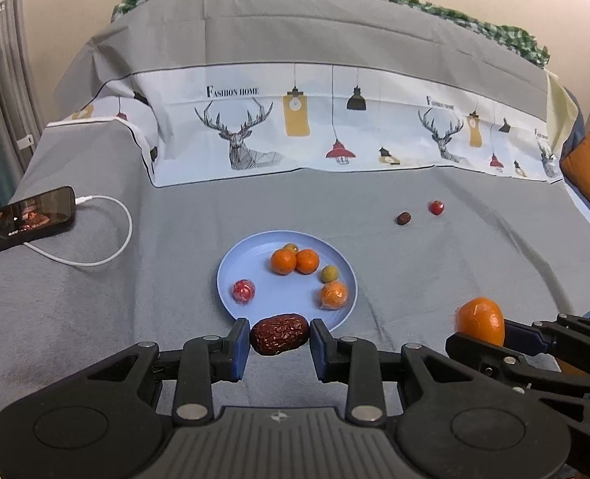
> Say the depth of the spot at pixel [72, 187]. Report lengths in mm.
about 304 mm
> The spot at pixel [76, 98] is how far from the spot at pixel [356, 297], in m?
about 0.803 m
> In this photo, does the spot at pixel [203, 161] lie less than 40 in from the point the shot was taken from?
yes
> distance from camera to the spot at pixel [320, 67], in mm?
about 664 mm
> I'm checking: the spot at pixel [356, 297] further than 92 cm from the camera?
no
